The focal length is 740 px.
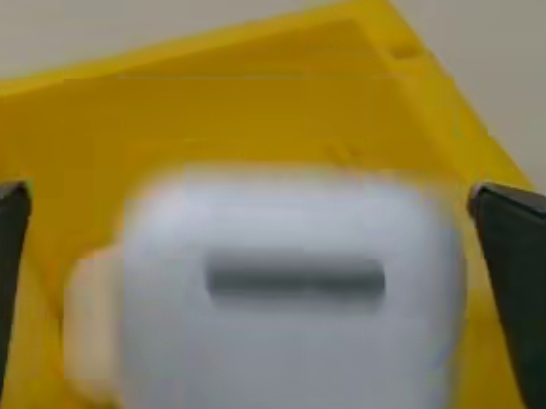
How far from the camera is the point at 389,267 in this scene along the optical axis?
0.306ft

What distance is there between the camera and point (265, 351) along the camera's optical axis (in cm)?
9.5

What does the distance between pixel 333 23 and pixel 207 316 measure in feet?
0.370

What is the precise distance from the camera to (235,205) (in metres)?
0.094

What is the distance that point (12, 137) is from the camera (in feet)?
0.603

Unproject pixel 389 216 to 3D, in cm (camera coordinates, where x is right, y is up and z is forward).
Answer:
(1.4, -0.1, 9.3)

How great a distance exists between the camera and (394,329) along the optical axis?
95 mm

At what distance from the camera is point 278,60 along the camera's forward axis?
19.1 cm

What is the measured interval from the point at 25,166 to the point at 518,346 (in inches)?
5.36

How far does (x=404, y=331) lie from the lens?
3.76 inches

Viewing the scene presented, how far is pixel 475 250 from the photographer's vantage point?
0.414 feet

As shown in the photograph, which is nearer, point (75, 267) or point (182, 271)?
point (182, 271)

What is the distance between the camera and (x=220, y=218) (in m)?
0.093

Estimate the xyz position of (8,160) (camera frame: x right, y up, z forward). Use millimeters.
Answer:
(-67, 11, 181)

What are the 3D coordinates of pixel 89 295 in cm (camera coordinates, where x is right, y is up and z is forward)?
(-4.9, -2.4, 19.5)

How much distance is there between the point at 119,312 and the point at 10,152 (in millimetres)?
102

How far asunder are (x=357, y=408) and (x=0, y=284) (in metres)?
0.048

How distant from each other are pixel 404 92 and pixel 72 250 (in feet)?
0.327

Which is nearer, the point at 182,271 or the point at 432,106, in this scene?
the point at 182,271
